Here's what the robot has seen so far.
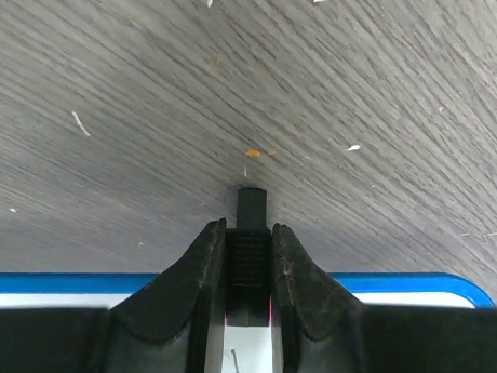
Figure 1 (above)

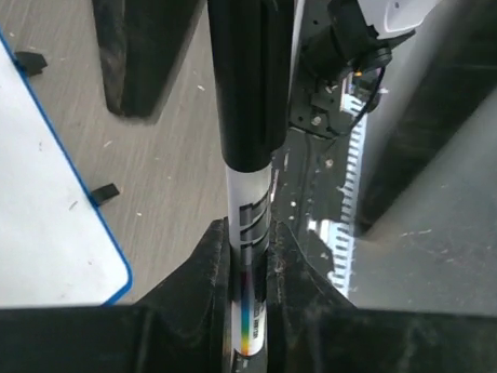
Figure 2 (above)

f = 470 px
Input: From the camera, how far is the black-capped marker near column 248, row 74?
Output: 0.080 meters.
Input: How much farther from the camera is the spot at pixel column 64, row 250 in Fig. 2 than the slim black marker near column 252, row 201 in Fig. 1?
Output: 0.215 meters.
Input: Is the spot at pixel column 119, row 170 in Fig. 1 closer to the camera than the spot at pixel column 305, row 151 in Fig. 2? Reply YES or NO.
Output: YES.
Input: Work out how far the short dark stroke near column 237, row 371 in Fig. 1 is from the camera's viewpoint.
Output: 0.150 meters.
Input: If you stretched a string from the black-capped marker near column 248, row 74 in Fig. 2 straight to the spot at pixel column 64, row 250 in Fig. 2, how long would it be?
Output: 0.320 meters.
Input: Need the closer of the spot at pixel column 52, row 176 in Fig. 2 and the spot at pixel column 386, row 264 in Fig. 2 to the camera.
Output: The spot at pixel column 52, row 176 in Fig. 2.
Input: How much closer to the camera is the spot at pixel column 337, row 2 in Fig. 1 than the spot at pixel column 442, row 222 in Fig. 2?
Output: 0.546 meters.
